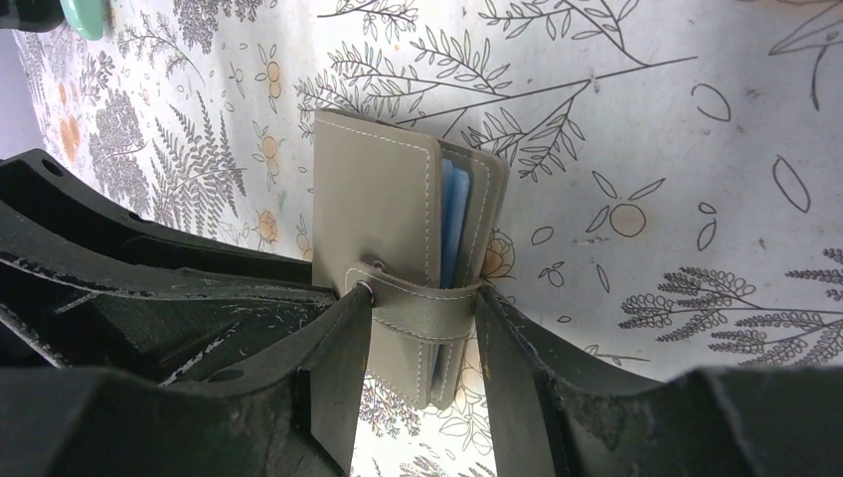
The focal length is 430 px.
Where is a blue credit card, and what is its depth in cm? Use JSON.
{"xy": [454, 176], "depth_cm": 13.7}
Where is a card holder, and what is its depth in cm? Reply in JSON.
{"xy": [376, 159], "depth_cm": 14.7}
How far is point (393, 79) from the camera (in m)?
0.157
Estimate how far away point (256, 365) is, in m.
0.081
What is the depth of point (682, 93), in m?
0.102
